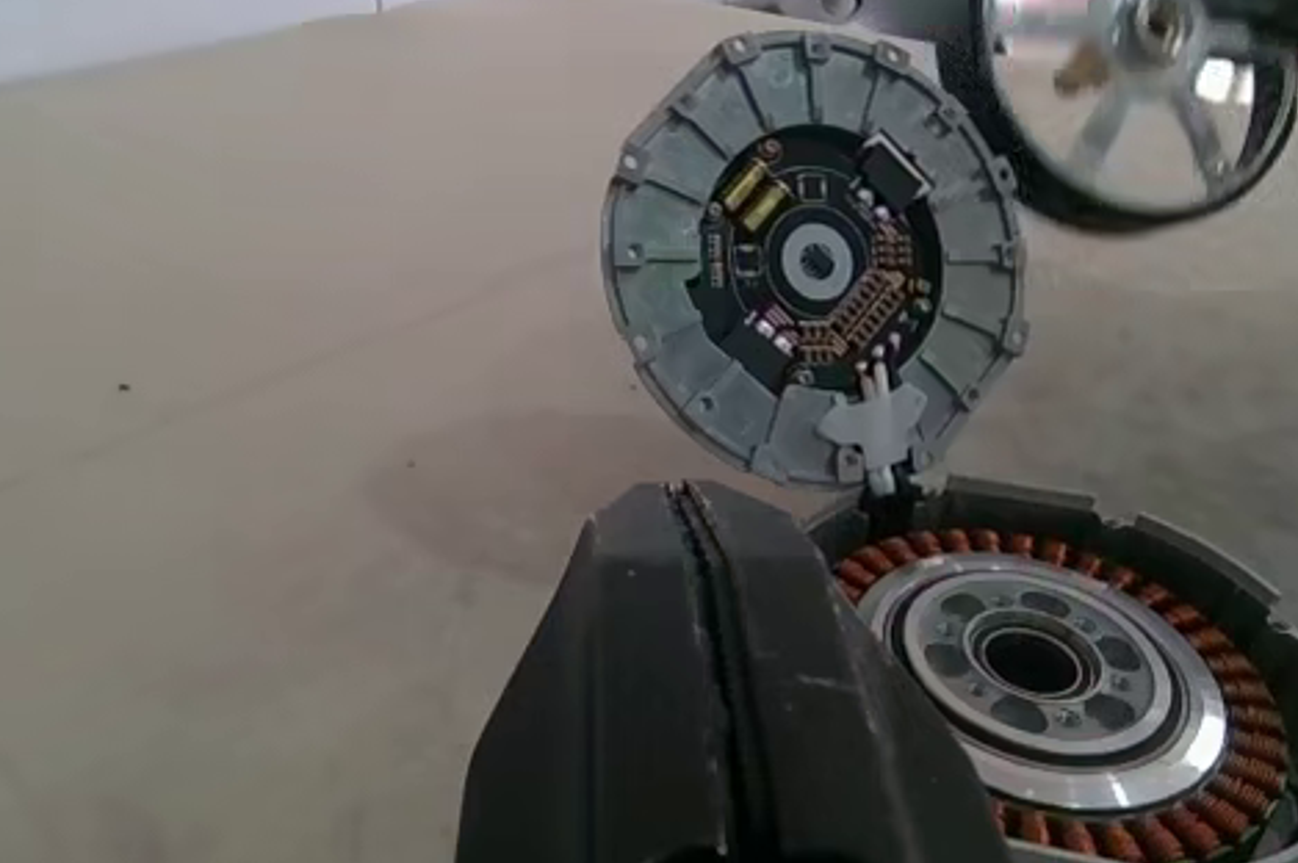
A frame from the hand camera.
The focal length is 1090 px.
If we want the grey lid @ (812, 250) and the round spoked rotor @ (1138, 112) less likely to touch, which way should the grey lid @ (812, 250) be nudged sideways in the picture, left or right?
Options: right | left
Answer: left
When passing the grey lid @ (812, 250) over to the round spoked rotor @ (1138, 112), does the object travel rightward in the photo?
Options: yes | no
Answer: yes
